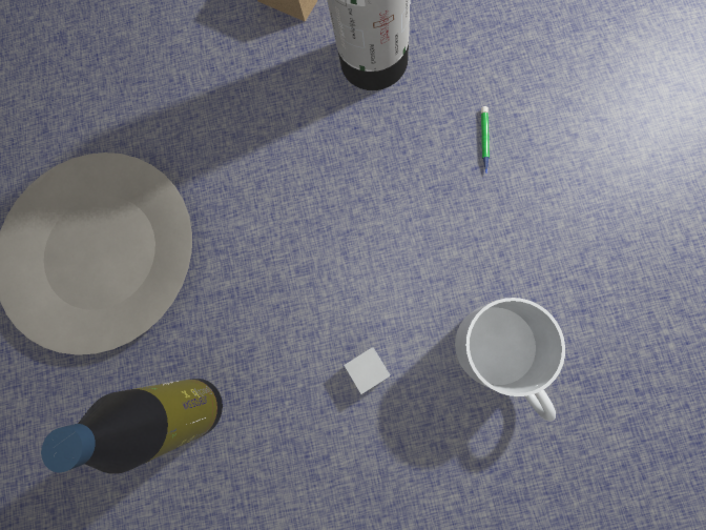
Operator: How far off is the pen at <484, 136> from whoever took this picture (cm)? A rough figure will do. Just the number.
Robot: 52
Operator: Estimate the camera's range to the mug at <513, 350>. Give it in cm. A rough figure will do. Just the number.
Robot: 48
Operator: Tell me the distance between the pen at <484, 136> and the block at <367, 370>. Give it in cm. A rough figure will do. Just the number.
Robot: 31
